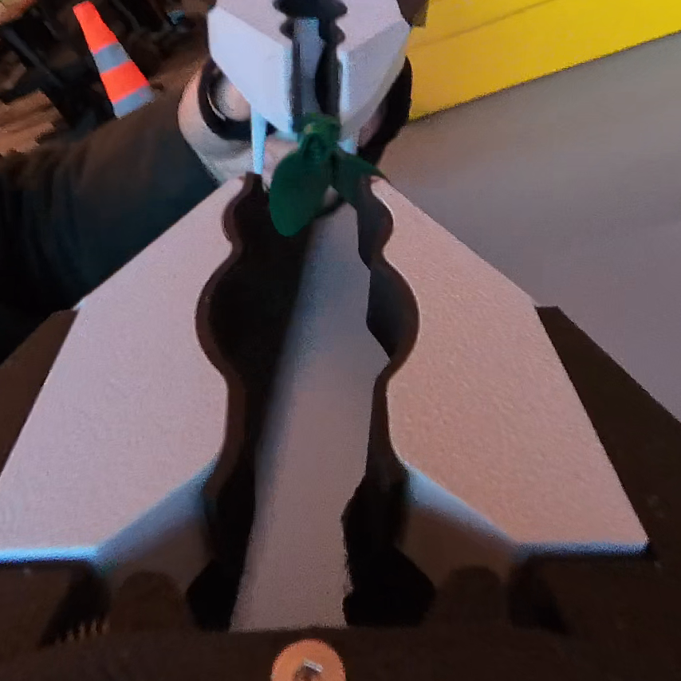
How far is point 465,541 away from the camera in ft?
0.234

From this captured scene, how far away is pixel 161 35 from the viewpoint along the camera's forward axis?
3441 mm

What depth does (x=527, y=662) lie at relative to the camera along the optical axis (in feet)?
0.187

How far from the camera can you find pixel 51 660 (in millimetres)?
56

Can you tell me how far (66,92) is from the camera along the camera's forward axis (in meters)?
2.327

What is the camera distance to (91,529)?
0.225 ft

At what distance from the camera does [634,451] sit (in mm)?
77
